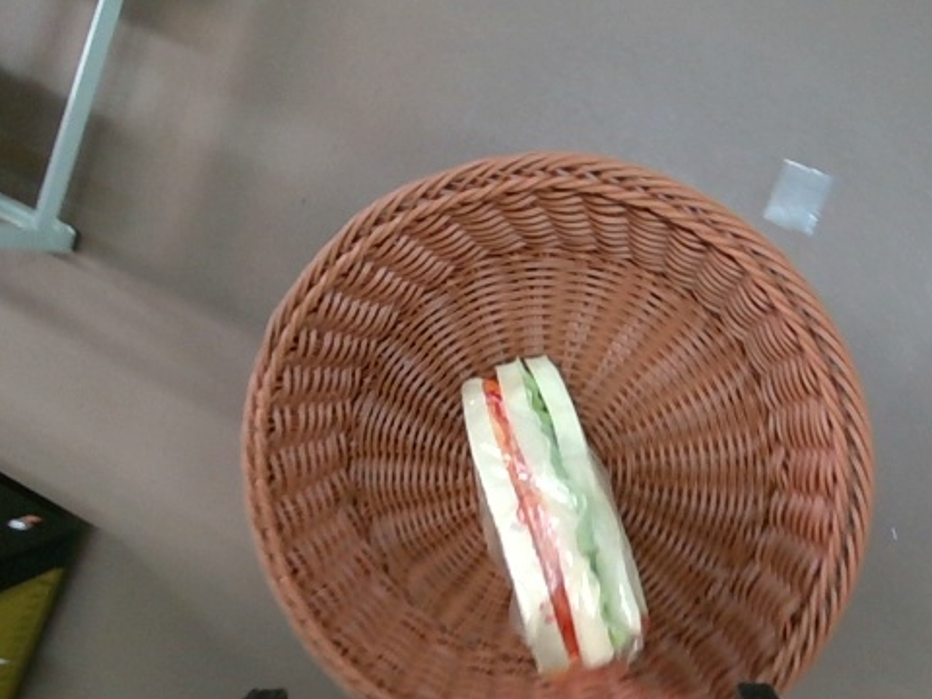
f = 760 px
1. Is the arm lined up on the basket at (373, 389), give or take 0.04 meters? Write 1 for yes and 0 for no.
0
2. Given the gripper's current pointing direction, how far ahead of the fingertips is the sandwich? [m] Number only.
0.146
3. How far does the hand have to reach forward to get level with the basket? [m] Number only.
0.241
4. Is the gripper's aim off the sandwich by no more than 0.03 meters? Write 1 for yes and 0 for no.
1
